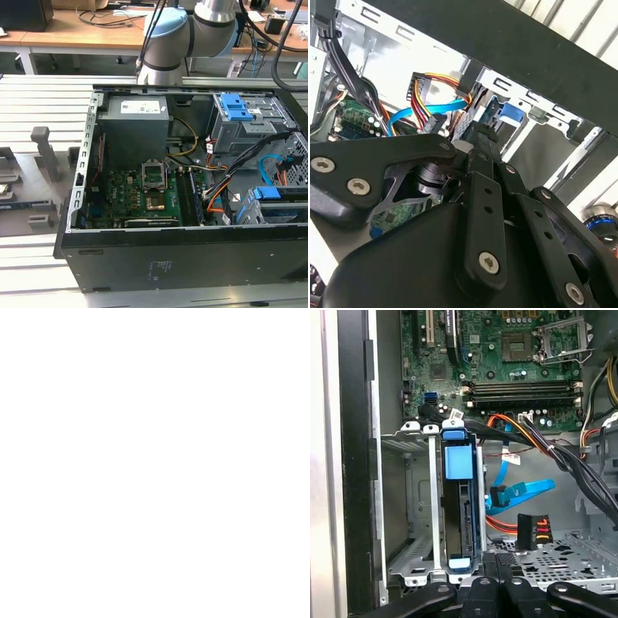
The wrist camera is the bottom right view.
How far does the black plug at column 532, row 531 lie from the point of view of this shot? Looks like 17.3 cm.
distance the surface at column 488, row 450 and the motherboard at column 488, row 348 15.0 cm
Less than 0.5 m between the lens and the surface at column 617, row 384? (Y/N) Y
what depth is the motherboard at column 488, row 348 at It's 34.9 cm away.
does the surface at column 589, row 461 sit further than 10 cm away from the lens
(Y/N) Y
